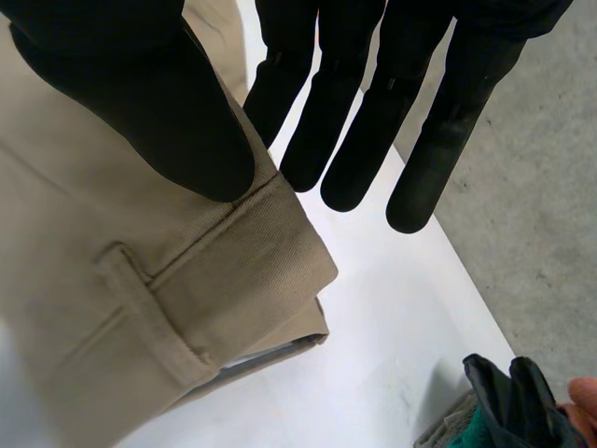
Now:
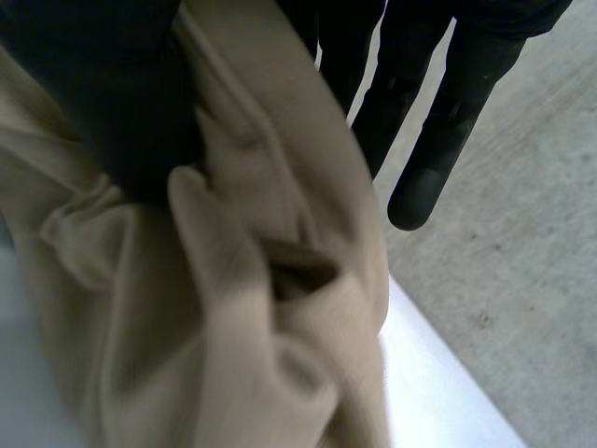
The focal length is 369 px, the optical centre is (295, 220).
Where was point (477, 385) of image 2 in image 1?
[445, 236]
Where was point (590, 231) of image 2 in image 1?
[578, 110]
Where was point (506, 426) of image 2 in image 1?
[458, 266]
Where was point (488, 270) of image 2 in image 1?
[475, 142]
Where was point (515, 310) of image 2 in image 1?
[490, 179]
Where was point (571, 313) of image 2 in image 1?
[537, 184]
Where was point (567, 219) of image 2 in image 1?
[560, 97]
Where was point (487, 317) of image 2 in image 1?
[466, 184]
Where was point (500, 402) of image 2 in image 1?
[461, 250]
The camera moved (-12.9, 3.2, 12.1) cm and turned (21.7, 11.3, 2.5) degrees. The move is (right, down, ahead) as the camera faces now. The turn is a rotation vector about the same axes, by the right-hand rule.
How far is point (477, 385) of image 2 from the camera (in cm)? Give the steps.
In image 1: (445, 236)
Lens distortion: small
Corrected for the turn = (445, 236) rotated by (-21.7, -11.3, -2.5) degrees = (378, 375)
Parallax in x = 378 - 477 = -99 px
Pixels from centre = 378 - 295 = 83 px
Depth = (focal length × move right - pixels from centre × move ahead) / parallax = (369 × (-12.9) - 83 × 12.1) / (-99) = (-4760.1 - 1004.3) / (-99) = -5764.4 / (-99) = 58.2 cm
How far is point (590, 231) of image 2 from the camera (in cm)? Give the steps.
In image 1: (578, 110)
Lens distortion: small
Corrected for the turn = (578, 110) rotated by (-21.7, -11.3, -2.5) degrees = (467, 248)
Parallax in x = 467 - 590 = -123 px
Pixels from centre = 467 - 295 = 172 px
Depth = (focal length × move right - pixels from centre × move ahead) / parallax = (369 × (-12.9) - 172 × 12.1) / (-123) = (-4760.1 - 2081.2) / (-123) = -6841.3 / (-123) = 55.6 cm
